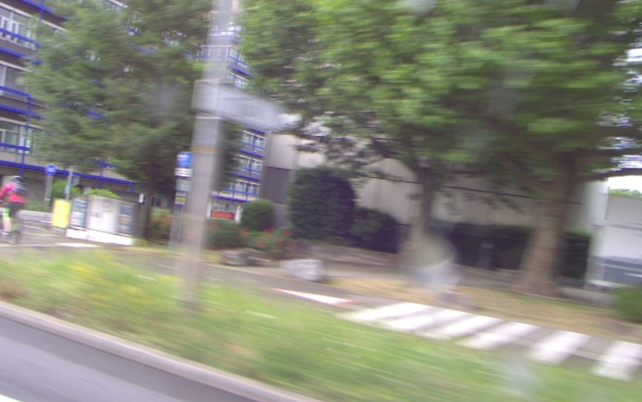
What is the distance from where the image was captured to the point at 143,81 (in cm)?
1966

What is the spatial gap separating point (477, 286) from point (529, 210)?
8.25 meters

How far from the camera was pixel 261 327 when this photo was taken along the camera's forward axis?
20.0 feet

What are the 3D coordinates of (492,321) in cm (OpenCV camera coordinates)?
(308, 208, 1022)

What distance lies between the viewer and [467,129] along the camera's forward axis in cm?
1238

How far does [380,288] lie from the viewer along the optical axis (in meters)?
13.2

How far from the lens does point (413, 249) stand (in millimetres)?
19904

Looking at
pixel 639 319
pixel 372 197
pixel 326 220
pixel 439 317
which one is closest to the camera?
pixel 439 317

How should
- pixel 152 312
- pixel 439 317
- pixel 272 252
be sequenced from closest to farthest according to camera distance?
pixel 152 312
pixel 439 317
pixel 272 252

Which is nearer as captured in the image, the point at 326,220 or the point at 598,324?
the point at 598,324

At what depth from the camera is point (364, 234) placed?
20923mm

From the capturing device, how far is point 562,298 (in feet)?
45.2

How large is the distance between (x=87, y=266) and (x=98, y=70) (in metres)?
12.8

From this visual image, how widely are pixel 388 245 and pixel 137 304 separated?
17.5 meters

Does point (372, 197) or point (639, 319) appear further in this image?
point (372, 197)

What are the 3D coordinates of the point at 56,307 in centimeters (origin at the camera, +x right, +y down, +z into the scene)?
(-332, 129, 734)

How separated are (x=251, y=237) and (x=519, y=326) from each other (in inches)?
673

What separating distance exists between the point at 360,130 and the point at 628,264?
6847 millimetres

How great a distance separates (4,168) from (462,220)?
3634 cm

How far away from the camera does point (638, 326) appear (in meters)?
10.7

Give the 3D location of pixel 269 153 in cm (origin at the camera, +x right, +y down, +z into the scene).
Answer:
(-251, -221, 2893)

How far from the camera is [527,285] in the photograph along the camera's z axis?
46.1 ft

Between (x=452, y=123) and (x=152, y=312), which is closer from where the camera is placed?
(x=152, y=312)
